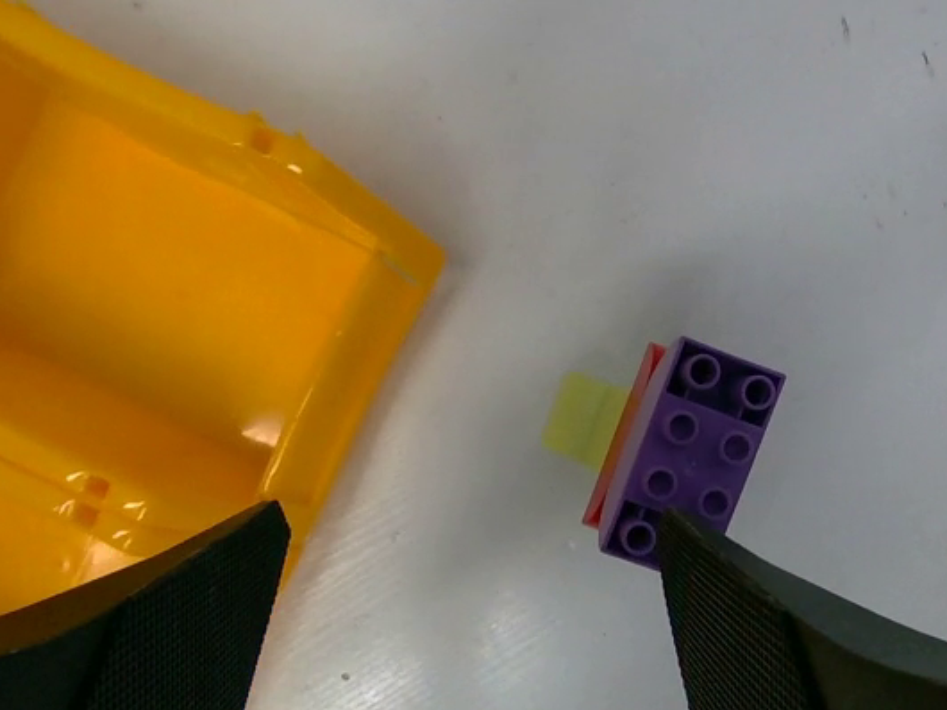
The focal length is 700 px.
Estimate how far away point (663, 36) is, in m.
0.27
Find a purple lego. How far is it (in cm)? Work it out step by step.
Pixel: (695, 437)
Edge pixels: (646, 564), (726, 355)
Apparent span = √((726 - 646)² + (564 - 355)²) = 224 px
True span ≈ 6.1 cm
Distance from the camera = focal length · true span / apparent span = 700 · 6.1 / 224 = 19.1 cm
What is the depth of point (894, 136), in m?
0.28
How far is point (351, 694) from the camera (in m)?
0.29
